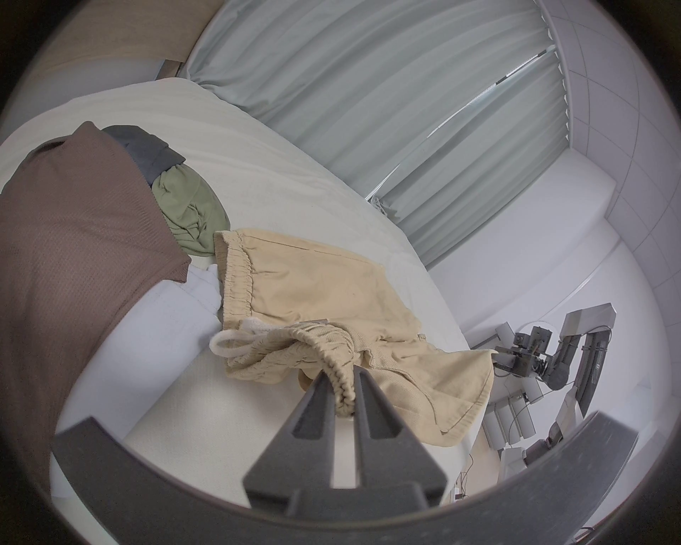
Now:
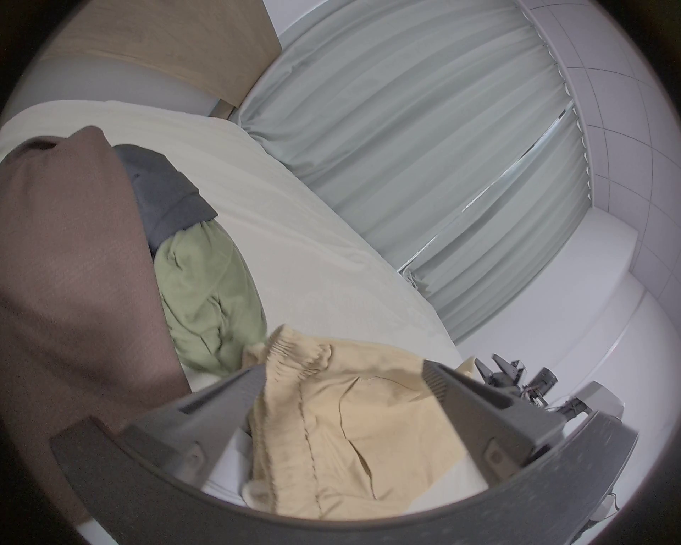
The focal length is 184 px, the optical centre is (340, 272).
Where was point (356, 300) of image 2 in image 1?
[310, 215]
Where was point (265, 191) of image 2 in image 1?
[221, 135]
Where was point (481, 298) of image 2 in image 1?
[450, 224]
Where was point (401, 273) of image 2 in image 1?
[369, 200]
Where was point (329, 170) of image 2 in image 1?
[285, 105]
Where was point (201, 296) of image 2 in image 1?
[184, 205]
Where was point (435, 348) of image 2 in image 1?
[397, 262]
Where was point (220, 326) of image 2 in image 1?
[198, 222]
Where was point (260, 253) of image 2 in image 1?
[222, 183]
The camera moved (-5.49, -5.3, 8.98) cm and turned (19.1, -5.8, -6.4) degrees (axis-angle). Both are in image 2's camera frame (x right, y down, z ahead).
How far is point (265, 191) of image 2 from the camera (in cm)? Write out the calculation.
In image 1: (221, 135)
Lens distortion: too large to triangulate
Estimated depth: about 42.9 cm
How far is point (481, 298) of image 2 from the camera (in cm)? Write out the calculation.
In image 1: (450, 224)
Lens distortion: too large to triangulate
Estimated depth: about 152.1 cm
